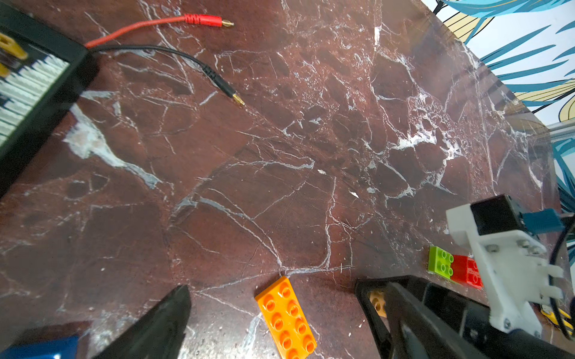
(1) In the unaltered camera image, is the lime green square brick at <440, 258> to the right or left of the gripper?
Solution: Right
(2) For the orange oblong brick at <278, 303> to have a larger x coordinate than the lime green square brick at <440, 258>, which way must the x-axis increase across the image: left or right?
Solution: Left
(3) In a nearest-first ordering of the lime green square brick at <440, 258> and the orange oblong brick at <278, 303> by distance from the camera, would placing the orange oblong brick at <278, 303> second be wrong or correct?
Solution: Wrong
